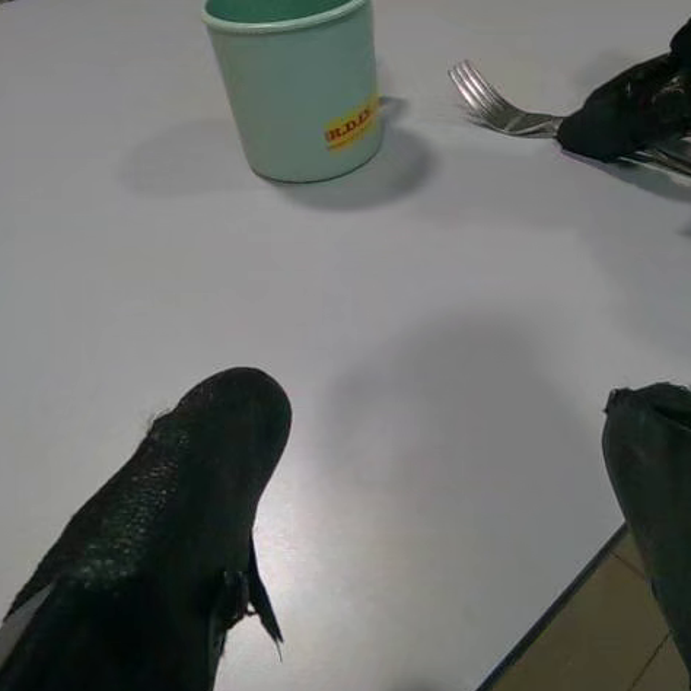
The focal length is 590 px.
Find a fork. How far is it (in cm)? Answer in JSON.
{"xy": [490, 108], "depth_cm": 32.9}
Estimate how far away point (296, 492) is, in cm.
18.9
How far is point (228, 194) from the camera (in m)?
0.287
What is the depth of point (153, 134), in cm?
32.9
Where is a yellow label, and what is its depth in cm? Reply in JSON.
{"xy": [350, 127], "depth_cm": 29.1}
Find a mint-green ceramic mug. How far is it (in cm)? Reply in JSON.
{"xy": [295, 59], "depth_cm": 25.1}
